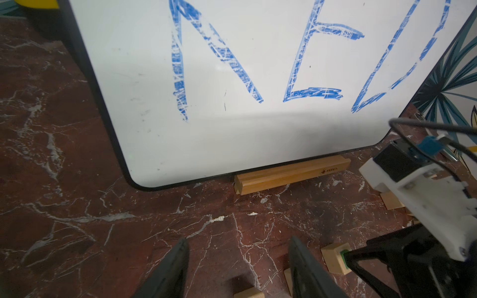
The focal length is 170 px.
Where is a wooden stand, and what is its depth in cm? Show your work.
Location: (291, 175)
Edges: (290, 164), (294, 182)
Apparent size = sqrt((294 - 290)^2 + (182 - 164)^2) = 18 px
Real size ≈ 2.5 cm
Depth = focal length * real size / apparent size = 170 * 2.5 / 18 = 23.6 cm
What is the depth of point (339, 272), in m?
0.24
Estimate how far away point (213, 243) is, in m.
0.22
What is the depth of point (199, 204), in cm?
24.1
